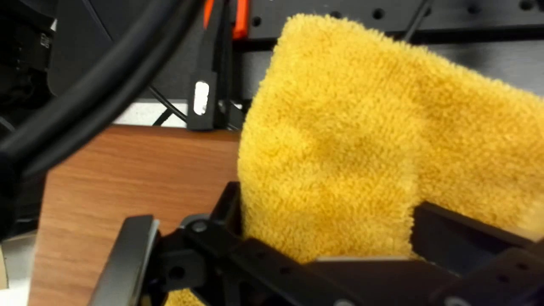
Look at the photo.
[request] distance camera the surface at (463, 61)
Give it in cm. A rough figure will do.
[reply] 18
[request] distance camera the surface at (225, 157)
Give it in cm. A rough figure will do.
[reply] 15
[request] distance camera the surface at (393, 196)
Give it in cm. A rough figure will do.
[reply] 12
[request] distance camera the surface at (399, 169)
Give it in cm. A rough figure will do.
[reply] 12
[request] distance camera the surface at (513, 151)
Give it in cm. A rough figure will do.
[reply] 12
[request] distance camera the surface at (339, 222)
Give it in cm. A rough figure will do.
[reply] 11
